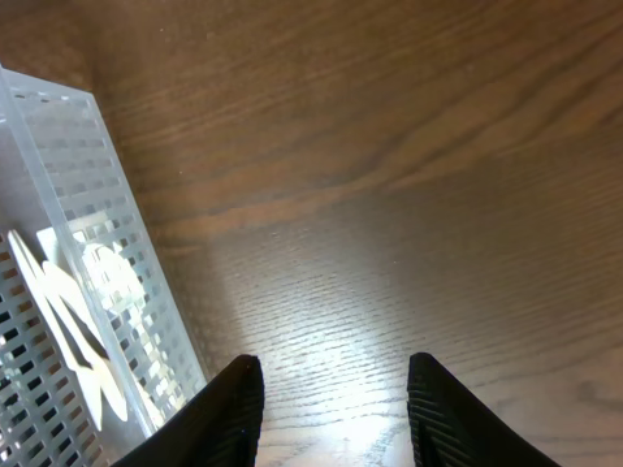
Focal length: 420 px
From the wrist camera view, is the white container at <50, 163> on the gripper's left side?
Yep.
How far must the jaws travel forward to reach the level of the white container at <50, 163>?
14 cm forward.
